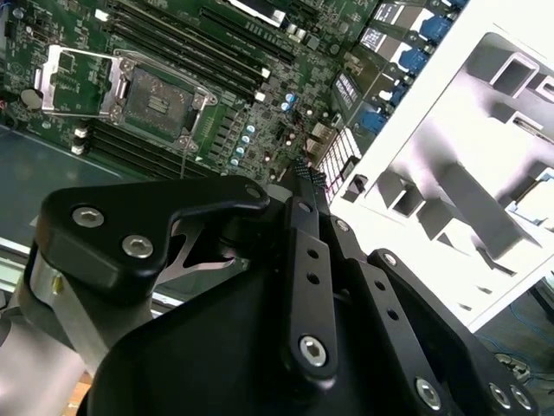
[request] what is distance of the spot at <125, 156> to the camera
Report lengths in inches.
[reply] 14.4 in
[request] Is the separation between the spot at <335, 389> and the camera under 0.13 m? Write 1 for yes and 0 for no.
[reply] 1
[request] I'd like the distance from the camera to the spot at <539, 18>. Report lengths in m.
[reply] 0.303 m
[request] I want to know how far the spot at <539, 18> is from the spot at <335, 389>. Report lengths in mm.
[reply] 383 mm
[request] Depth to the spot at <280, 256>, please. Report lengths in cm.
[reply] 9.3 cm
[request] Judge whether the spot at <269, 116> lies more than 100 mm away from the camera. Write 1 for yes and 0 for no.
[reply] 1
